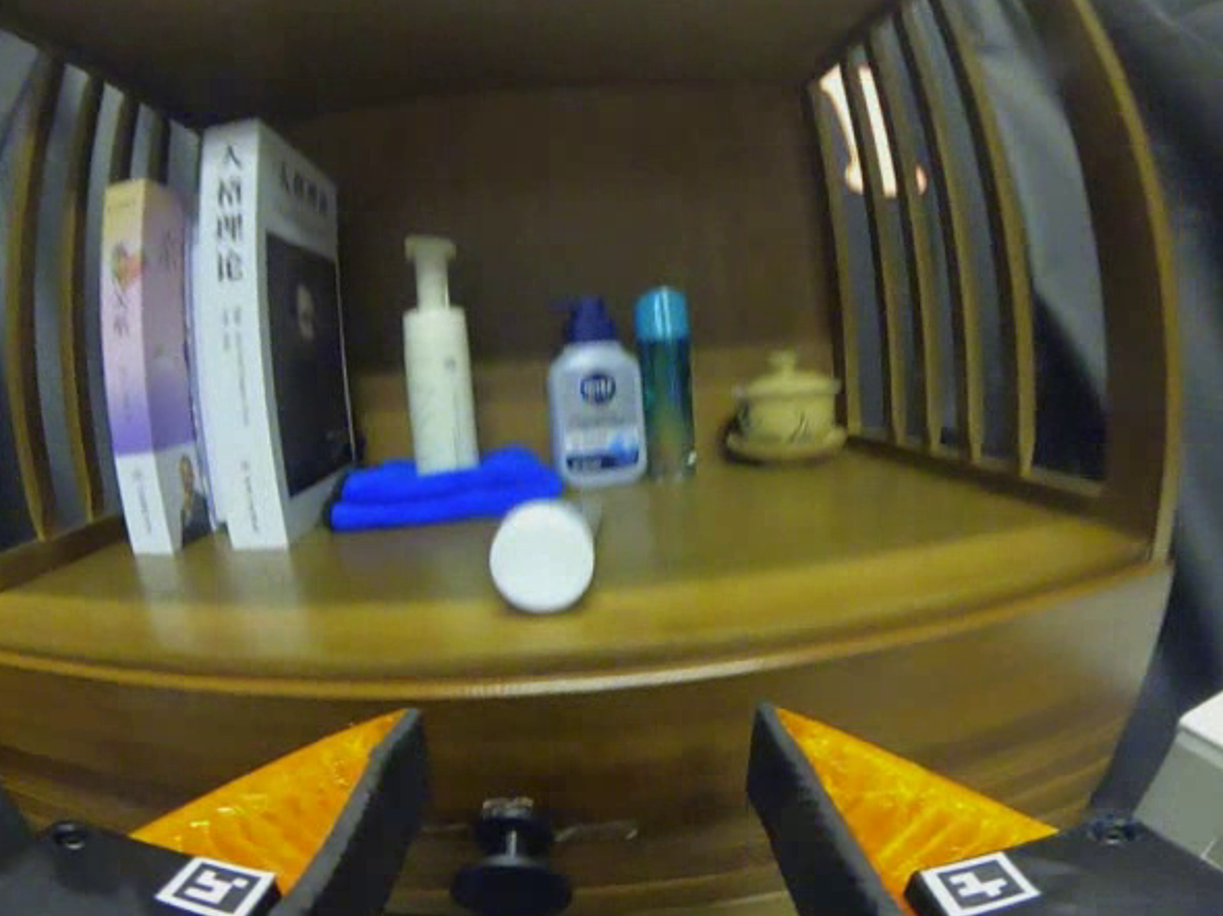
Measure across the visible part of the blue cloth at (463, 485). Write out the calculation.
Real span: about 12.8 cm
Opposite edges: (336, 502), (554, 474)
Span in the image = sqrt((554 - 336)^2 + (502 - 474)^2) = 220 px
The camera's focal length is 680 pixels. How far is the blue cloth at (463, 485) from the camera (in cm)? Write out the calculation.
Distance = focal length * real span / span in the image = 680 * 12.8 / 220 = 39.6 cm
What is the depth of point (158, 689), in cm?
18.8
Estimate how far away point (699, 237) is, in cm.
52.4
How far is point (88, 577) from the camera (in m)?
0.271
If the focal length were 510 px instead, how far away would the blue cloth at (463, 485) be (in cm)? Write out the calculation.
Distance = focal length * real span / span in the image = 510 * 12.8 / 220 = 29.7 cm
